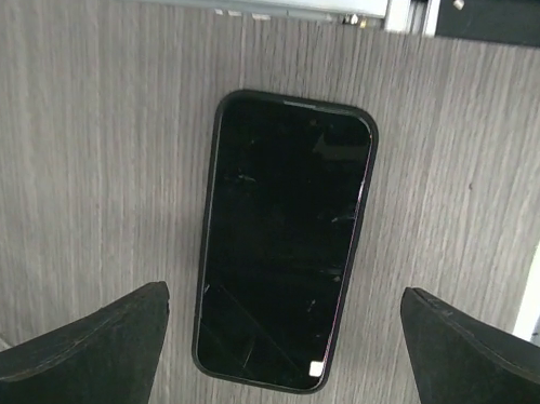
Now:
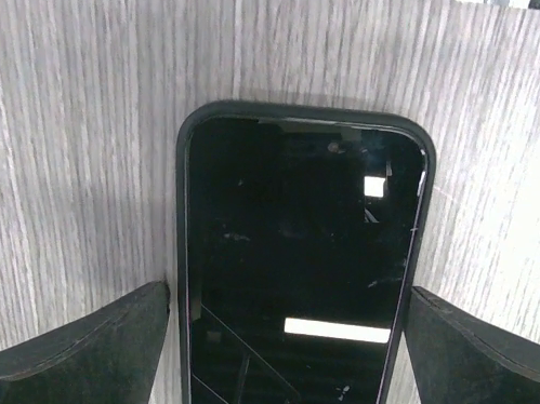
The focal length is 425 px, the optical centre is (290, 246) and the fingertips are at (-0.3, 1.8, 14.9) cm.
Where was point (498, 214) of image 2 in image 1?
[417, 171]
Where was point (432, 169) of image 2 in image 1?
[375, 142]
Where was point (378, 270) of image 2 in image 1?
[338, 210]
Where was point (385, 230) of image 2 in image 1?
[345, 181]
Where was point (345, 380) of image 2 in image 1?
[313, 296]
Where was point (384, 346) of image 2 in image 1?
[341, 269]
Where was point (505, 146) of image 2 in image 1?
[418, 123]
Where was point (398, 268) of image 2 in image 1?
[352, 209]
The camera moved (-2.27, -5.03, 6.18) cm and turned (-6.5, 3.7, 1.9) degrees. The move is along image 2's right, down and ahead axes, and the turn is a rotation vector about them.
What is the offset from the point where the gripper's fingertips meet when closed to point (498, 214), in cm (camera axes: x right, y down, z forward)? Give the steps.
In image 1: (417, 171)
Lens distortion: small
Corrected for the turn = (417, 171) rotated by (6.5, -3.7, -1.9) degrees = (387, 118)
Parallax in x = 387 - 498 = -111 px
Pixels from centre = 387 - 290 = 97 px
Depth = (focal length · move right - pixels from centre · move ahead) / parallax = (425 · (-2.27) - 97 · 6.18) / (-111) = (-964.75 - 599.46) / (-111) = -1564.21 / (-111) = 14.1 cm
Right of the camera = (x - centre x) · depth / focal length = (498 - 290) · 14.1 / 425 = 6.9 cm
Down from the camera = (y - centre y) · depth / focal length = (214 - 246) · 14.1 / 425 = -1.1 cm
Offset = (right, down, depth) - fingertips = (6.9, -1.1, 14.1) - (-0.3, 1.8, 14.9) = (7.2, -2.9, -0.8) cm
Between the fingers? no
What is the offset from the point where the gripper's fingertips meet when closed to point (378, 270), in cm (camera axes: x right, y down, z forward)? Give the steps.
In image 1: (338, 210)
Lens distortion: small
Corrected for the turn = (338, 210) rotated by (6.5, -3.7, -1.9) degrees = (309, 160)
Parallax in y = 160 - 270 = -110 px
Pixels from centre = 160 - 246 = -86 px
Depth = (focal length · move down - pixels from centre · move ahead) / parallax = (425 · (-5.03) - (-86) · 6.18) / (-110) = (-2137.75 - (-531.48)) / (-110) = -1606.27 / (-110) = 14.6 cm
Right of the camera = (x - centre x) · depth / focal length = (378 - 290) · 14.6 / 425 = 3.0 cm
Down from the camera = (y - centre y) · depth / focal length = (270 - 246) · 14.6 / 425 = 0.8 cm
Offset = (right, down, depth) - fingertips = (3.0, 0.8, 14.6) - (-0.3, 1.8, 14.9) = (3.3, -1.0, -0.3) cm
Between the fingers? maybe
